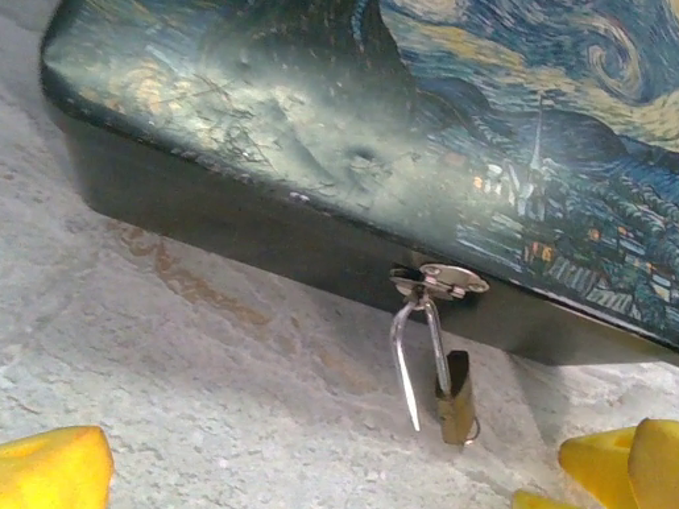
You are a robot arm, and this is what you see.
Operator: Estimate, in the real 3D scene, the distance from the hasp near x=439, y=281 to the painted box near x=365, y=87. I need it in centimeters. A rough figure will do. Number only.
Robot: 6
Operator: Which is closer to the camera if you compare point x=160, y=280 and the hasp near x=439, y=281?
Robot: hasp near x=439, y=281
Operator: Need the camera-distance difference: point x=517, y=505 minus point x=106, y=129. I need it in centimeters. A rough figure will do. Number only.
Robot: 9
